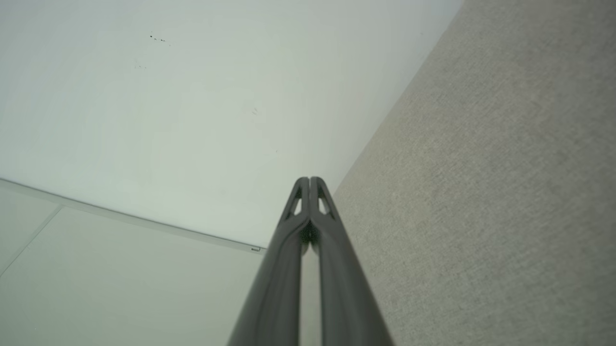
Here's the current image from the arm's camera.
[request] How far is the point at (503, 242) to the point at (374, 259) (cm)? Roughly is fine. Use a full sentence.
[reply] distance from the point at (503, 242) to the point at (374, 259) is roughly 15 cm
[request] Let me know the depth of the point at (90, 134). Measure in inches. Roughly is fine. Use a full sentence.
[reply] The distance between the lens and the point at (90, 134) is 26 in.
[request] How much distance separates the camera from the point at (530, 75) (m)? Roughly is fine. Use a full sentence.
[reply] In camera coordinates, the point at (530, 75) has a depth of 0.17 m.
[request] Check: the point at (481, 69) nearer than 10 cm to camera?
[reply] Nope
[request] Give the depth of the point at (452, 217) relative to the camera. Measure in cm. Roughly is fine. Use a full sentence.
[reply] The point at (452, 217) appears at a camera distance of 20 cm.
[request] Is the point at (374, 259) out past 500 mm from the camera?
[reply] Nope
